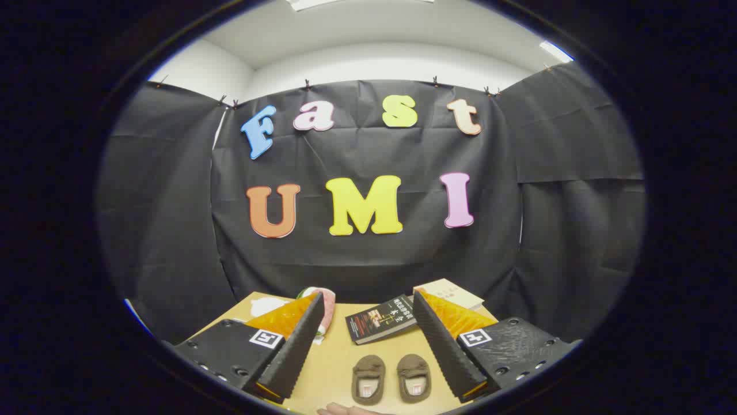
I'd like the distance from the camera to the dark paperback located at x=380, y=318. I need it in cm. Measured from the camera, the dark paperback located at x=380, y=318 is 55.0 centimetres away.
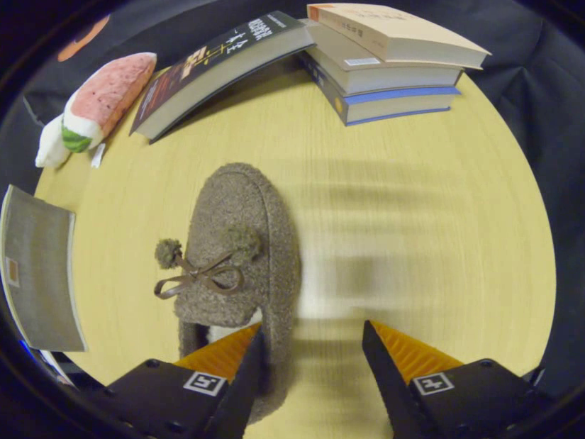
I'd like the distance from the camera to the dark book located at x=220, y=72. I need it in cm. Measured from the camera, the dark book located at x=220, y=72 is 19.7 centimetres away.
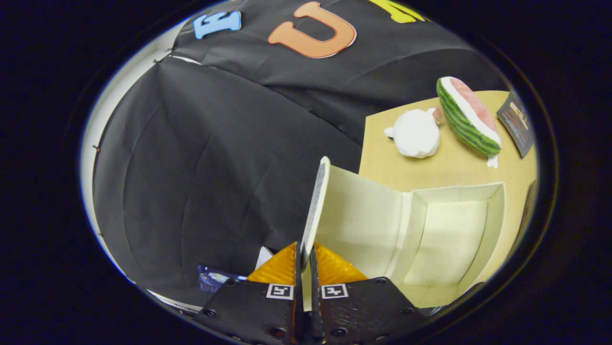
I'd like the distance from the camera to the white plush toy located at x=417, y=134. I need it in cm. Measured from the camera, the white plush toy located at x=417, y=134 is 32.9 centimetres away.
